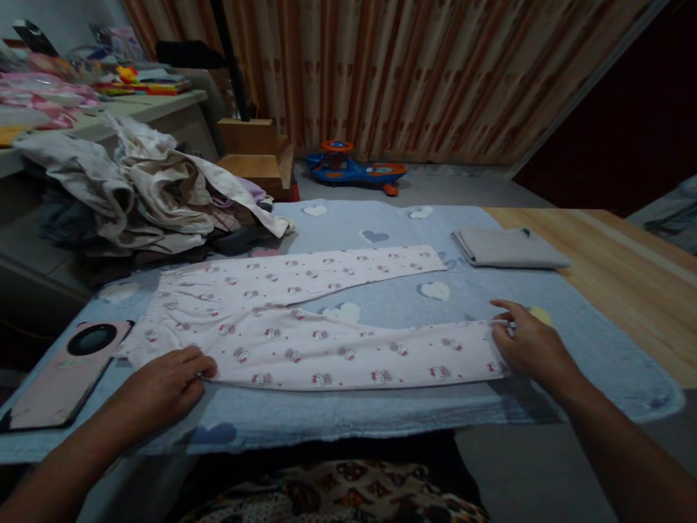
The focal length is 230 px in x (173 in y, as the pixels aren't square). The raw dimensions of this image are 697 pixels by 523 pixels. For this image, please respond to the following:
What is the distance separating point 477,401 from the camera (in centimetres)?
33.4

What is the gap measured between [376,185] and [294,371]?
1886 millimetres

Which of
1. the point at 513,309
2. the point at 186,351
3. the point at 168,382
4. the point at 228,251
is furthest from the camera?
the point at 228,251

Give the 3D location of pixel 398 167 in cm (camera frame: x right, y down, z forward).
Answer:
(38.5, -98.4, 179.4)

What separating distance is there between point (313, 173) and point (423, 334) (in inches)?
77.77

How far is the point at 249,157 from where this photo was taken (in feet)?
2.663

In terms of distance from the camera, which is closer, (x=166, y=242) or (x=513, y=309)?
(x=513, y=309)

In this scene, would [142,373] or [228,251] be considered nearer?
[142,373]

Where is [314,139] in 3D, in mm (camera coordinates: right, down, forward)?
(-275, -1297, 1760)

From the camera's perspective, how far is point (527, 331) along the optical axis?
0.320 metres

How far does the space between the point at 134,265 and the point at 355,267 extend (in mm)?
451

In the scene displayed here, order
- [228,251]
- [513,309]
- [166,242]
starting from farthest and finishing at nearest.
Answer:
[228,251] → [166,242] → [513,309]

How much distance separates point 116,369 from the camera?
11.92 inches

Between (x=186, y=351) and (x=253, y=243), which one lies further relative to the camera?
(x=253, y=243)

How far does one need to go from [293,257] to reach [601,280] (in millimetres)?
672

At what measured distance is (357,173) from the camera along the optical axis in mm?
1821

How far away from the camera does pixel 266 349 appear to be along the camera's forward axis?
0.341m

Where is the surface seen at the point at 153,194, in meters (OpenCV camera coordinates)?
(-0.329, -0.151, 0.350)

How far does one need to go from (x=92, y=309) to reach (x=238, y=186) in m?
0.392

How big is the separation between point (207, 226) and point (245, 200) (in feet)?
0.340

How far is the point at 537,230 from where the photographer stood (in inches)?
25.85

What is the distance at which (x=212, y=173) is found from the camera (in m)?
0.403

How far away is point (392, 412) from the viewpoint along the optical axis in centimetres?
31.0
